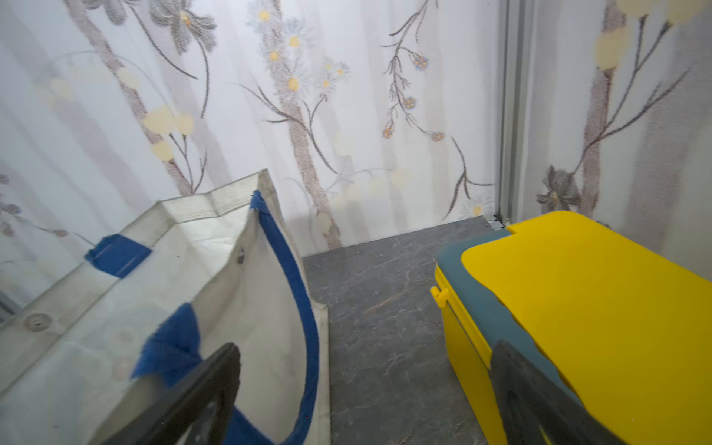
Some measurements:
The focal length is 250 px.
Ranking the spot at (287, 115) and the spot at (627, 153) by distance from the camera, which comes out farther? Reply in plain English.
Answer:
Ranking the spot at (287, 115) and the spot at (627, 153) by depth, the farther comes out as the spot at (287, 115).
depth of the spot at (377, 83)
(Unit: centimetres) Reply in plain English.
Answer:
In this image, the depth of the spot at (377, 83) is roughly 45.2cm.
The spot at (313, 124) is how far from the camera, in centimetres? Reply in plain English.
Answer:
The camera is separated from the spot at (313, 124) by 47.7cm.
How far does the camera sit from the spot at (531, 97), in centimetres? Reply in plain English.
Answer:
The distance from the camera to the spot at (531, 97) comes out to 40.7cm.
Tell me the distance between the spot at (531, 97) and the spot at (377, 83). (Unit: centimetres) Reply in plain English.
Answer:
Measured point to point, the spot at (531, 97) and the spot at (377, 83) are 25.5cm apart.
What's the distance from my viewpoint to the spot at (499, 335), in centimetres? Reply in plain English.
Answer:
From the viewpoint of this photo, the spot at (499, 335) is 17.0cm away.
So is the spot at (598, 97) further from the camera than 19cm, would you say?
Answer:
Yes.
